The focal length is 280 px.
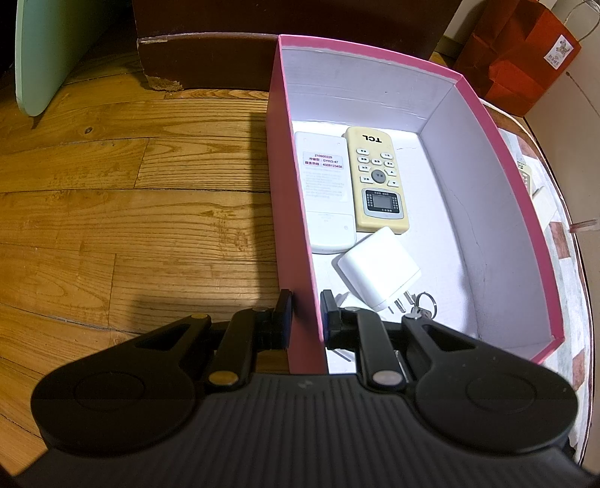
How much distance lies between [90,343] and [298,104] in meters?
0.305

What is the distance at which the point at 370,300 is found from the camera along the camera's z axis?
0.694ft

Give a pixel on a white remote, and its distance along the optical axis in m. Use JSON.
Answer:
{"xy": [326, 195], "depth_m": 0.246}

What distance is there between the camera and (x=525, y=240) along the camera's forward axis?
186mm

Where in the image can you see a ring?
(426, 300)

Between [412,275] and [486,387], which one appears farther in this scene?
[412,275]

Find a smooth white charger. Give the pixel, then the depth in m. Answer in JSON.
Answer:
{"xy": [379, 272], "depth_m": 0.214}

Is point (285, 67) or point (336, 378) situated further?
point (285, 67)

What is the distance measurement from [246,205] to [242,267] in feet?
0.191

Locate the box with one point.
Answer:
[289,210]

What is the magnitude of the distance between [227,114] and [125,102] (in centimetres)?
14.5

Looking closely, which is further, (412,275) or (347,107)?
(347,107)

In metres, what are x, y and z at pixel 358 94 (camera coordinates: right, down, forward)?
(0.058, -0.143, 0.263)

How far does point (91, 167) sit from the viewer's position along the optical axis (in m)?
0.237

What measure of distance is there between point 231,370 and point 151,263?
191 mm

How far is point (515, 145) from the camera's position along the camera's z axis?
0.389 meters

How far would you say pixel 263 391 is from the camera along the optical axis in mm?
57

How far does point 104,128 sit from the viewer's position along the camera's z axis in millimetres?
258

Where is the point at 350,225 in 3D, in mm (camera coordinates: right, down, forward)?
(41, -7, 240)

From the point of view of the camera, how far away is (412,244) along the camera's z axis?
262 millimetres

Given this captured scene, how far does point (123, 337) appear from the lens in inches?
7.41

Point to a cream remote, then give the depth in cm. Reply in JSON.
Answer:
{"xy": [377, 176], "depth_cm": 26.4}
